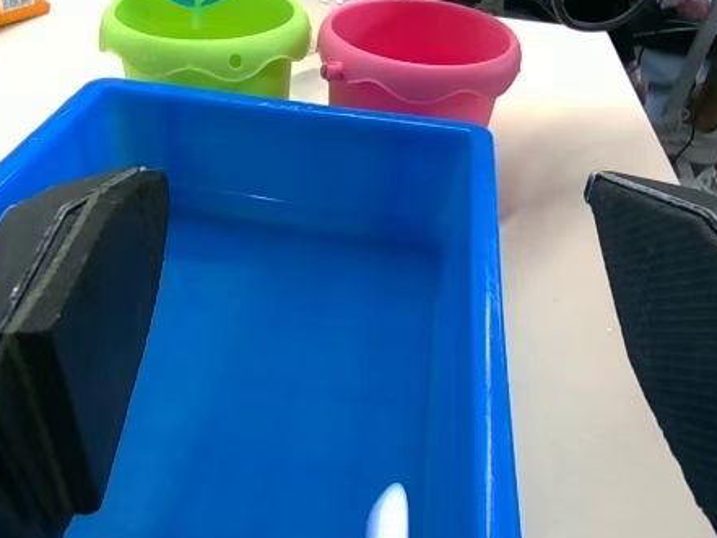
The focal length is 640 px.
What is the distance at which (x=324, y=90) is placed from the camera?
43.9 cm

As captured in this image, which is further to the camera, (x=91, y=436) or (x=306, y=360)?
(x=306, y=360)

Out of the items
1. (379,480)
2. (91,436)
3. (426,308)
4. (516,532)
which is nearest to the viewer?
(91,436)

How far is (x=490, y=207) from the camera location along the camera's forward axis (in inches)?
9.47

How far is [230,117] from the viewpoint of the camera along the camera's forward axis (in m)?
0.297

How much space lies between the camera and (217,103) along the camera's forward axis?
0.294 meters

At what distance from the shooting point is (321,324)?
0.900 ft

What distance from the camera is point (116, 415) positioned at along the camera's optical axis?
74 millimetres

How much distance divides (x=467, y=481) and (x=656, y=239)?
0.334 feet

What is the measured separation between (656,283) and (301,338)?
197mm

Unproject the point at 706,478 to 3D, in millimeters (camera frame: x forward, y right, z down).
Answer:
(73, 39, 23)

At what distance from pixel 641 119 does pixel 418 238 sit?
0.848ft

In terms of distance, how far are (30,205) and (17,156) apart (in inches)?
8.07

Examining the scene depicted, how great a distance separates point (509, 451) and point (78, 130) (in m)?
0.228

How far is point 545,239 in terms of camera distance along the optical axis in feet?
1.169

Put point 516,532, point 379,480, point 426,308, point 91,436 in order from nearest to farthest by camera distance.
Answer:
point 91,436 → point 516,532 → point 379,480 → point 426,308

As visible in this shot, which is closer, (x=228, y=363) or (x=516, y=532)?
(x=516, y=532)

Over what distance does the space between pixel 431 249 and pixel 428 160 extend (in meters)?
0.048

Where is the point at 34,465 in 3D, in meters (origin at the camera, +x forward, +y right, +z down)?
(0.062, -0.031, 0.019)

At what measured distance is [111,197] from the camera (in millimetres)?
73

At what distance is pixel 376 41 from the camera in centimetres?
39.2

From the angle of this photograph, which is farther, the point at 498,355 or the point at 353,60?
the point at 353,60

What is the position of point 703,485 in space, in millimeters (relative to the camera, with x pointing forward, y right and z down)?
(74, 39, 24)
